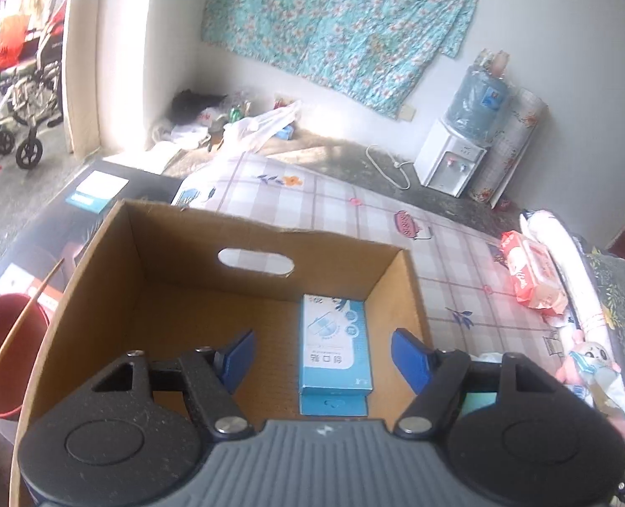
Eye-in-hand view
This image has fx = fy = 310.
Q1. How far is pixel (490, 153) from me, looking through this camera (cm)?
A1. Along the camera's viewing axis, pixel (490, 153) is 159.1 centimeters out.

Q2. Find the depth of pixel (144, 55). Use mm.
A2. The distance from the camera to pixel (144, 55) is 987 millimeters.

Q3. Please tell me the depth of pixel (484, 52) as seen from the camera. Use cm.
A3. Seen from the camera, pixel (484, 52) lies at a depth of 119.6 centimeters.

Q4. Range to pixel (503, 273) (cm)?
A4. The estimated depth of pixel (503, 273) from the camera is 52.9 centimeters.

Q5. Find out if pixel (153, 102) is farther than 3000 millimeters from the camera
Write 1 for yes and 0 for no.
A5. 0

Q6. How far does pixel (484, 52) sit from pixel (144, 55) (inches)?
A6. The actual distance between pixel (144, 55) and pixel (484, 52) is close to 64.4 inches.

